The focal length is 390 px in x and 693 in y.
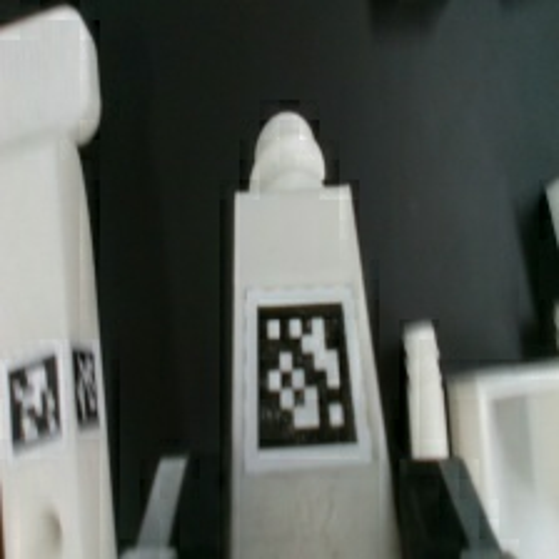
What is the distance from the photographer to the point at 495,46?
0.687 feet

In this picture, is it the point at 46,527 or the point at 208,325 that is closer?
the point at 46,527

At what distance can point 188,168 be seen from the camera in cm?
20.1

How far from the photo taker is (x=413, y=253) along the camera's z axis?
0.650 ft

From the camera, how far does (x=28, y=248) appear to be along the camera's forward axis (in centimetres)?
16.8

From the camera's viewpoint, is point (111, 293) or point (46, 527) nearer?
point (46, 527)

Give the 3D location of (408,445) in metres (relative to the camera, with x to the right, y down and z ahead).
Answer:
(0.060, 0.046, 0.189)

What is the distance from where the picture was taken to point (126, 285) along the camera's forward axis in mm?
195

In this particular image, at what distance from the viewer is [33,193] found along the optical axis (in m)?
0.171

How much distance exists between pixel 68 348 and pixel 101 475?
0.122 ft

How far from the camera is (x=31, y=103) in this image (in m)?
0.181

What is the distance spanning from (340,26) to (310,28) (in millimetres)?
16

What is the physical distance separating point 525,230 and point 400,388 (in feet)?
0.258

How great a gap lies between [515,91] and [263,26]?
13.3cm

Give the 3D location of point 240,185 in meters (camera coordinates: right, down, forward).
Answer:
(-0.022, -0.026, 0.201)

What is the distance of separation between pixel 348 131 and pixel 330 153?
11mm

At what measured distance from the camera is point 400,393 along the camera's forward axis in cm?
19.2

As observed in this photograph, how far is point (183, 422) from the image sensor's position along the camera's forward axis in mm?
190

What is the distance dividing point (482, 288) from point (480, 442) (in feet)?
0.165

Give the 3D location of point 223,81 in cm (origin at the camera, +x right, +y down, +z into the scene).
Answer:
(-3.1, -5.7, 20.6)
